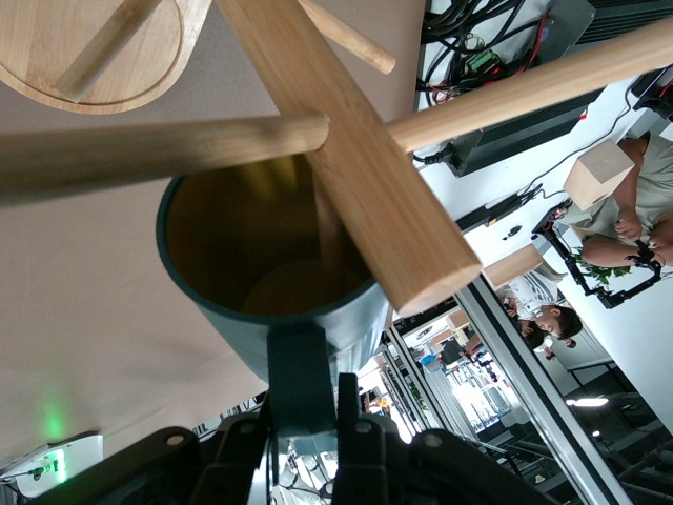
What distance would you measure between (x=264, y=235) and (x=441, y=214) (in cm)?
10.2

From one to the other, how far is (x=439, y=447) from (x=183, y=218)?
0.104 m

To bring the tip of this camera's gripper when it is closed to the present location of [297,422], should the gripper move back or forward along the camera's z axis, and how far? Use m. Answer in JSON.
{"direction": "back", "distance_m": 0.051}

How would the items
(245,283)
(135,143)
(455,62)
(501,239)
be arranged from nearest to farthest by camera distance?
(135,143), (245,283), (455,62), (501,239)

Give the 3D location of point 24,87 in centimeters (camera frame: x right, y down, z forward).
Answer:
(-22.1, -11.9, 28.4)

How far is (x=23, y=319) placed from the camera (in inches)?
20.59

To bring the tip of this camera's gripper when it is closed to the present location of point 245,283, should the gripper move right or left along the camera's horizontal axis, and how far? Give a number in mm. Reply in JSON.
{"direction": "left", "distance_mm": 33}

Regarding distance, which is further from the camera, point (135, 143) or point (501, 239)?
point (501, 239)

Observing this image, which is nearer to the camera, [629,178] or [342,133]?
[342,133]

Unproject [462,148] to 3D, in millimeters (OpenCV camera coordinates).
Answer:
(190, -168, 632)

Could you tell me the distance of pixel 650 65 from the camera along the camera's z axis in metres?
0.100

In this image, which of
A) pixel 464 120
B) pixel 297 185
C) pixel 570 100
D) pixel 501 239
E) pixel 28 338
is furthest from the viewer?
pixel 501 239

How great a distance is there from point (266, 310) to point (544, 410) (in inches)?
18.58

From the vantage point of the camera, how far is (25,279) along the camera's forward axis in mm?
462

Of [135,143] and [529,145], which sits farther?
[529,145]

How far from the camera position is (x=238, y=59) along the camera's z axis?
35.6 centimetres

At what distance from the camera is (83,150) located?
0.061 meters

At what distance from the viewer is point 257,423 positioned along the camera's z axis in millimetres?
120

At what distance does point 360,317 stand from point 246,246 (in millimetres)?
74

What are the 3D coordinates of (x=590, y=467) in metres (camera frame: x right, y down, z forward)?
(0.307, 0.258, 0.494)

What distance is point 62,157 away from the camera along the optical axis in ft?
0.194

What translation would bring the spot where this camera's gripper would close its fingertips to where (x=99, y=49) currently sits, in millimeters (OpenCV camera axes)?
(-91, -150, 7)

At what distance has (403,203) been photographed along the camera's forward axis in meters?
0.098

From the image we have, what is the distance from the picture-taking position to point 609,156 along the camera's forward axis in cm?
104.6

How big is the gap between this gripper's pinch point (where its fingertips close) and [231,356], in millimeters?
993

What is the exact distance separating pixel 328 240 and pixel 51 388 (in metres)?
0.822

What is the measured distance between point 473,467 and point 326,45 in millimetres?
120
